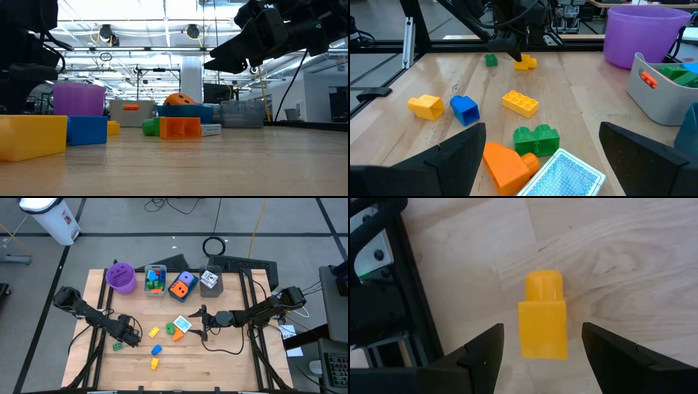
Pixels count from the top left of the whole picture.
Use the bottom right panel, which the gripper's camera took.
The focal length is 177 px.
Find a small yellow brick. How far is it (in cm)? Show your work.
Location: (542, 322)
Opposite edges: (540, 270), (543, 358)
Span in the image = √((543 - 540)² + (358 - 270)²) = 88 px
Physical span ≈ 6.3 cm
Distance = focal length · physical span / span in the image = 177 · 6.3 / 88 = 12.7 cm
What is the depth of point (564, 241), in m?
0.138
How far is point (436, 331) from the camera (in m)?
0.186
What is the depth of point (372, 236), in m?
0.150
